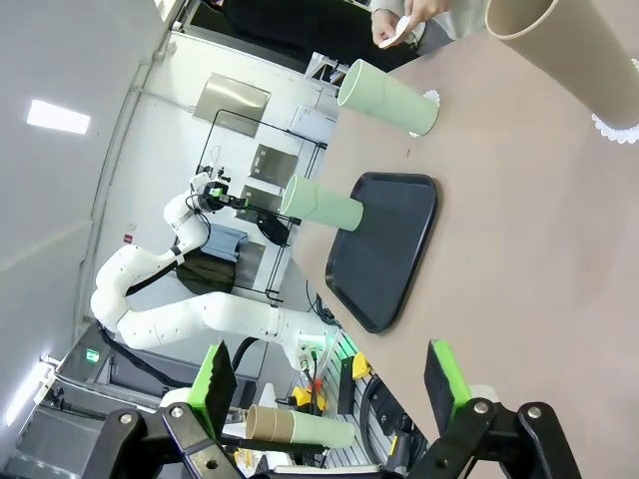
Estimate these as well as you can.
Distance of the spot at (22, 228) from the lens?
(A) 4.04 metres
(B) 1.07 metres
(C) 2.08 metres
Answer: C
depth of the spot at (223, 64)
(A) 0.98 metres
(B) 1.96 metres
(C) 3.92 metres
(D) 7.84 metres
Answer: C
How far from the camera would you say the spot at (294, 156) is?
(A) 9.11 metres
(B) 4.36 metres
Answer: B
How far away does the spot at (101, 93) sit from the point where this was shot?
(A) 5.90 metres
(B) 12.93 metres
(C) 2.69 metres
Answer: C
The spot at (261, 174) farther than the spot at (287, 388) by?
(A) 1.36 metres
(B) 0.81 metres
(C) 0.48 metres
(D) 0.29 metres
Answer: B
